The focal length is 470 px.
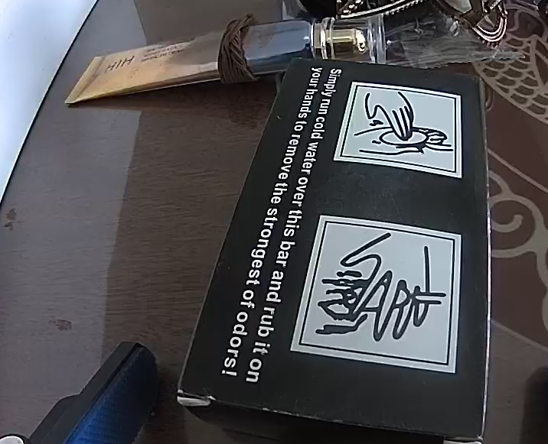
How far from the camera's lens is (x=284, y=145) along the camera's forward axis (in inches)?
4.25

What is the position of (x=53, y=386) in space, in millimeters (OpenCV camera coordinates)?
(-63, 45, 116)

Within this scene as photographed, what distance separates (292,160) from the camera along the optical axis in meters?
0.105

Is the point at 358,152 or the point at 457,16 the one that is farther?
the point at 457,16

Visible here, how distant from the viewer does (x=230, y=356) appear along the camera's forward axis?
3.22 inches

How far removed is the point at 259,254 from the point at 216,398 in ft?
0.096

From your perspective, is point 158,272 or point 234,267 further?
point 158,272

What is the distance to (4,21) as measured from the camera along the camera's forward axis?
15.9 cm

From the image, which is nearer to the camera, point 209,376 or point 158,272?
point 209,376

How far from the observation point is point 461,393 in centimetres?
7.1

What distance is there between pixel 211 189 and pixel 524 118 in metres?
0.112

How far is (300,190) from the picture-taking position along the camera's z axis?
10.0cm

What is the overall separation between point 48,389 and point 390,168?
0.108m

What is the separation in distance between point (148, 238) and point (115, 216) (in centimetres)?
1.6

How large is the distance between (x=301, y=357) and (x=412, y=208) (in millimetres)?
38

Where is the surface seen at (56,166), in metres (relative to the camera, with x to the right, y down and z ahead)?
(-0.084, -0.020, 0.166)

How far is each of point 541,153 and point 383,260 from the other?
9.0cm

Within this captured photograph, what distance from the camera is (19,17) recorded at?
0.170 meters

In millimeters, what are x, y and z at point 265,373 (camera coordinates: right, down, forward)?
(-2, 26, 79)

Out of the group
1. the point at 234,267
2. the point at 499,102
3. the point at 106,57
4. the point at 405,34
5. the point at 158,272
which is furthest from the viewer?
the point at 106,57

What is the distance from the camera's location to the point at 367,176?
99mm

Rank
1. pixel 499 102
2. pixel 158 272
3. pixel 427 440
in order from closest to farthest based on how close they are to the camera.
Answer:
1. pixel 427 440
2. pixel 158 272
3. pixel 499 102

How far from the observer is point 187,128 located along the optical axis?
0.166 metres
